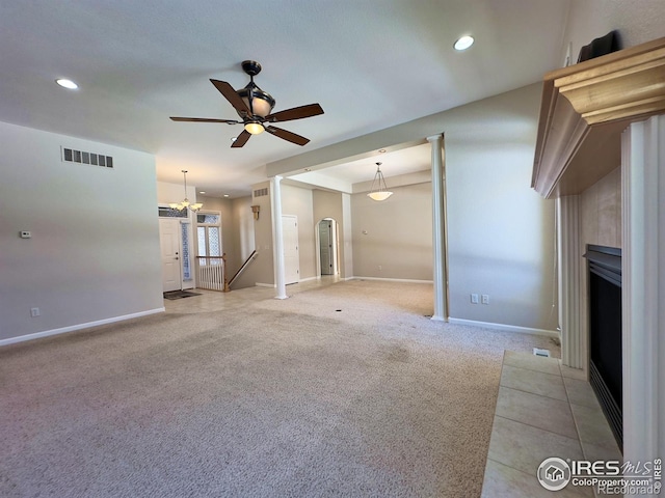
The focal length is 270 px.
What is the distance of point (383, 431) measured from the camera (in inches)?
68.1

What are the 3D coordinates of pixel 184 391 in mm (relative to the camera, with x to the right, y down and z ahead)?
(-1256, 1212, 2277)

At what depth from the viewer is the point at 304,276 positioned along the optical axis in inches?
332

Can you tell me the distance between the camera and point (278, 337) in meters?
3.48

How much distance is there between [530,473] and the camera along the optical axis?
111 cm

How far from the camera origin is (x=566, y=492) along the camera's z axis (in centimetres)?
104

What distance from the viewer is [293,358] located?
2.86m

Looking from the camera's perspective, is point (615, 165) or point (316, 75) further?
point (316, 75)

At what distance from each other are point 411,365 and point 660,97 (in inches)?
98.7

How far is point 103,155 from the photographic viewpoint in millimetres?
4438

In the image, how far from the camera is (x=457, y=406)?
1951 mm

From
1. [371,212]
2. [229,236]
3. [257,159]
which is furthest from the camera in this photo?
[229,236]

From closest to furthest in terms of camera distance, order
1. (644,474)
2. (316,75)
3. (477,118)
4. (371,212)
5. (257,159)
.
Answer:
(644,474)
(316,75)
(477,118)
(257,159)
(371,212)

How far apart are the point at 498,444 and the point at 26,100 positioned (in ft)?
17.3

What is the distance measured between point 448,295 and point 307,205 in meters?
5.66

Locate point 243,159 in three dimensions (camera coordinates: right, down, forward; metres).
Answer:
(-1.79, -1.82, 5.42)

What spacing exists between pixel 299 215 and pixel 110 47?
20.0ft

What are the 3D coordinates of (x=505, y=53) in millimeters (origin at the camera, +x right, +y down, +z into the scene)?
(1664, -1884, 2582)

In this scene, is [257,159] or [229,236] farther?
[229,236]

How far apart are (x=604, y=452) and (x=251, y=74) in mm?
3590

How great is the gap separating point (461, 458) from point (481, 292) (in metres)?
2.53

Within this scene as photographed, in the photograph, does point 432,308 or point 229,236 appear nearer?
point 432,308

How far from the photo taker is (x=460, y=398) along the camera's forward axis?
2035 mm
